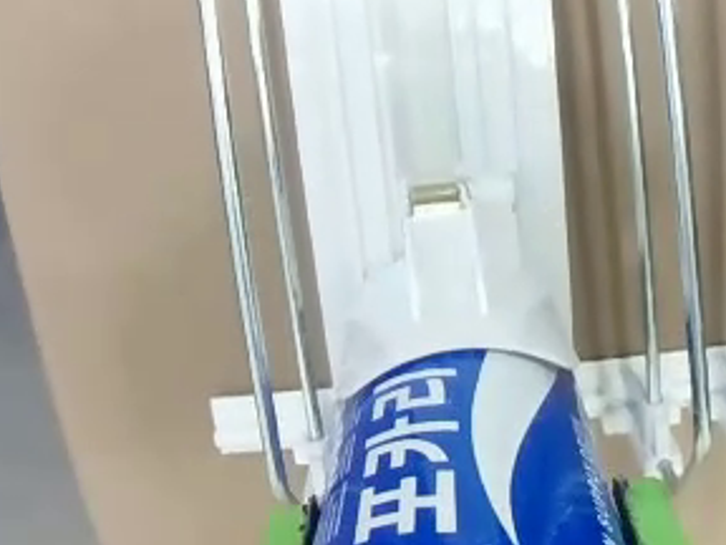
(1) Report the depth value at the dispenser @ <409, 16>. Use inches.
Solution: approx. 8.5 inches
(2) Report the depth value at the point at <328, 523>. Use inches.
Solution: approx. 4.8 inches
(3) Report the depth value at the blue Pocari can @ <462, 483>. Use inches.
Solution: approx. 4.6 inches
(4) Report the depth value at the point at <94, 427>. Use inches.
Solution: approx. 10.3 inches
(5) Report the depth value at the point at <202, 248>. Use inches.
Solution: approx. 9.6 inches
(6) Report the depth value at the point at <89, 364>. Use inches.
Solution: approx. 10.1 inches
